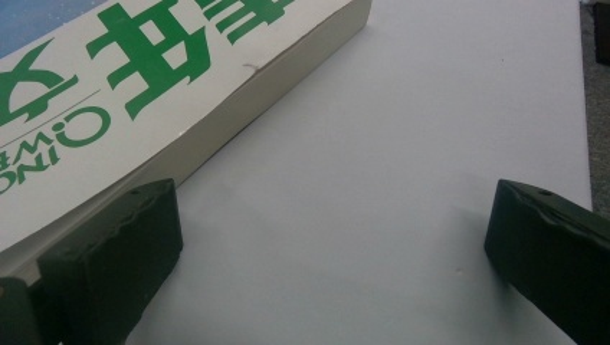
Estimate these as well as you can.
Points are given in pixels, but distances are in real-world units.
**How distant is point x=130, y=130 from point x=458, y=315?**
10.7 cm

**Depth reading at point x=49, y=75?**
10.2 cm

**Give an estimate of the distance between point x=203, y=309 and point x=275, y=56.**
8.1 cm

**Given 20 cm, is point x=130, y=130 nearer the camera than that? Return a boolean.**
true

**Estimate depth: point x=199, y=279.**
9.1 cm

